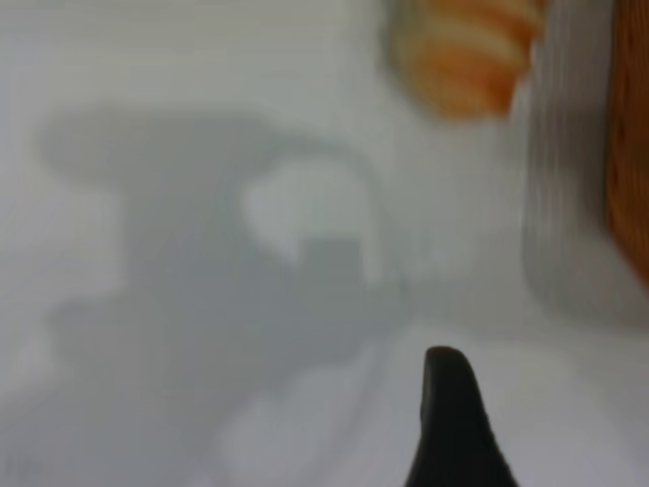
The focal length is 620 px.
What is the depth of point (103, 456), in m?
0.268
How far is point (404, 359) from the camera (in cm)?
29.7
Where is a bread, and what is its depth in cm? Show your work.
Pixel: (458, 51)
Endpoints: (391, 58), (529, 58)
Span in the image = 529 - 391 = 138 px
Physical span ~ 5.8 cm
Distance from the camera = focal length * physical span / span in the image = 620 * 5.8 / 138 = 26.1 cm
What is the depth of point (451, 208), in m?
0.296
